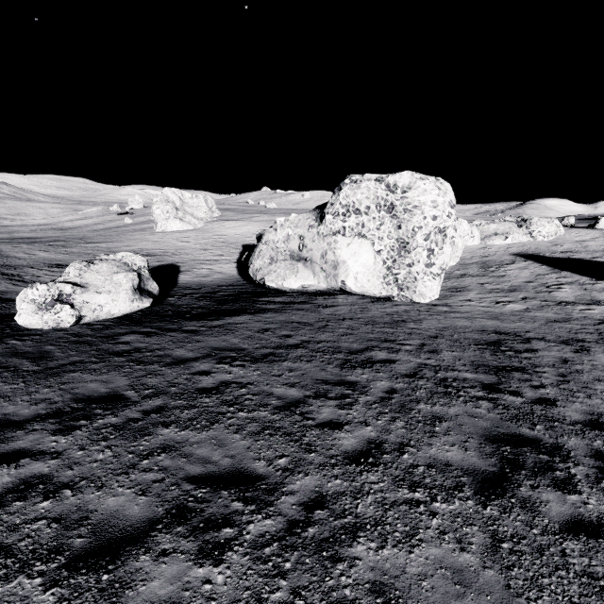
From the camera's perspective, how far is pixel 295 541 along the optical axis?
4035 millimetres

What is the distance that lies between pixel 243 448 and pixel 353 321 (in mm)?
9535

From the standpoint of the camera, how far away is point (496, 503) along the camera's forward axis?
4781 millimetres

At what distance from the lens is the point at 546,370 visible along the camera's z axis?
9.68 metres

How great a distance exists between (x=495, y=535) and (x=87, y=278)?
53.0ft

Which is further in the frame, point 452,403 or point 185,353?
point 185,353

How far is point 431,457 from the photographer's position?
225 inches

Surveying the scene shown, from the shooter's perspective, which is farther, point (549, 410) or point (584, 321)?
point (584, 321)

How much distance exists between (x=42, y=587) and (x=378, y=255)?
1622cm

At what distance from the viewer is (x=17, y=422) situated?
20.0 ft

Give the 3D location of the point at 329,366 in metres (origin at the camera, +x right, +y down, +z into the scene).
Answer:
(0.87, 2.01, 9.41)

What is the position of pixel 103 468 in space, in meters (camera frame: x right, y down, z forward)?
(-3.32, 2.78, 5.05)

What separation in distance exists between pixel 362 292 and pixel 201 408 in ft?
40.8

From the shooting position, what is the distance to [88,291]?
42.4 ft

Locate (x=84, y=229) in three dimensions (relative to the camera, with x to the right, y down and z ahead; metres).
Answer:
(-51.01, -16.93, 70.81)

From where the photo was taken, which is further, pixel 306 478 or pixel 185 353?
pixel 185 353

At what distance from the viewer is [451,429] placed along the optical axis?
6.56 metres

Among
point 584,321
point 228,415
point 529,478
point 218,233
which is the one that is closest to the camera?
point 529,478

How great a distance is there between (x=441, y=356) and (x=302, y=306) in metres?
8.51

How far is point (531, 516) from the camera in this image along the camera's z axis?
4582mm

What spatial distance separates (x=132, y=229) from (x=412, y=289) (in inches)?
2345

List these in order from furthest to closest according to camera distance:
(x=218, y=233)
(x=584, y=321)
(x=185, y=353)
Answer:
(x=218, y=233)
(x=584, y=321)
(x=185, y=353)

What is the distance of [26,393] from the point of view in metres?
7.14
